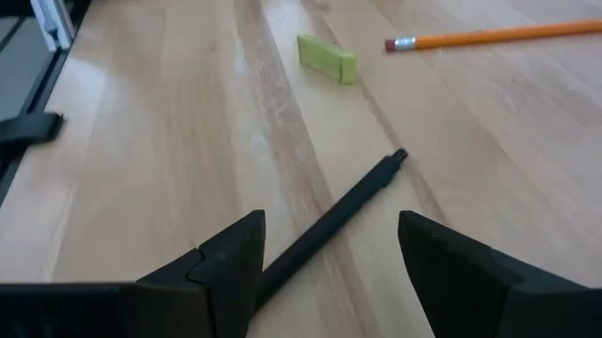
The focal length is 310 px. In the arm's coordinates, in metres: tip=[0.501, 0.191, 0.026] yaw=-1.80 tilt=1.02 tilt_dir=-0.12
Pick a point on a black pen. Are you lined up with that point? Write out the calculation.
Black pen: pixel (357, 198)
Where the gripper would land if it went straight down: (338, 256)
Gap right in the image ~ 0.011 m
Gap up in the image ~ 0.025 m
Image right, in the arm's axes = (cos(yaw), sin(yaw)) = (cos(-1.80), sin(-1.80)) = (-0.227, -0.974)
Image up, in the arm's axes = (-sin(yaw), cos(yaw)) = (0.974, -0.227)
Move = gap right * image right + gap up * image up = 0.011 * (-0.227, -0.974) + 0.025 * (0.974, -0.227) = (0.022, -0.016) m
Target = tip + move = (0.501, 0.191) + (0.022, -0.016) = (0.523, 0.175) m
Length of the move = sqrt(0.022**2 + (-0.016)**2) = 0.027 m
Lined up (within 0.02 m)? 0.027 >= 0.02, so no
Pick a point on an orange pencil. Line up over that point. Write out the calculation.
Orange pencil: pixel (489, 37)
Where the gripper would land if it went straight down: (338, 256)
Gap right in the image ~ 0.115 m
Gap up in the image ~ 0.151 m
Image right, in the arm's axes = (cos(yaw), sin(yaw)) = (cos(-1.80), sin(-1.80)) = (-0.227, -0.974)
Image up, in the arm's axes = (-sin(yaw), cos(yaw)) = (0.974, -0.227)
Move = gap right * image right + gap up * image up = 0.115 * (-0.227, -0.974) + 0.151 * (0.974, -0.227) = (0.121, -0.146) m
Target = tip + move = (0.501, 0.191) + (0.121, -0.146) = (0.622, 0.045) m
Length of the move = sqrt(0.121**2 + (-0.146)**2) = 0.190 m
Lined up to begin with (within 0.02 m)? 0.190 >= 0.02, so no
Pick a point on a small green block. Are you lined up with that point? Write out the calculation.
Small green block: pixel (328, 56)
Where the gripper would land if it went straight down: (338, 256)
Gap right in the image ~ 0.003 m
Gap up in the image ~ 0.128 m
Image right, in the arm's axes = (cos(yaw), sin(yaw)) = (cos(-1.80), sin(-1.80)) = (-0.227, -0.974)
Image up, in the arm's axes = (-sin(yaw), cos(yaw)) = (0.974, -0.227)
Move = gap right * image right + gap up * image up = 0.003 * (-0.227, -0.974) + 0.128 * (0.974, -0.227) = (0.124, -0.032) m
Target = tip + move = (0.501, 0.191) + (0.124, -0.032) = (0.625, 0.159) m
Length of the move = sqrt(0.124**2 + (-0.032)**2) = 0.128 m
Lined up (within 0.02 m)? 0.128 >= 0.02, so no
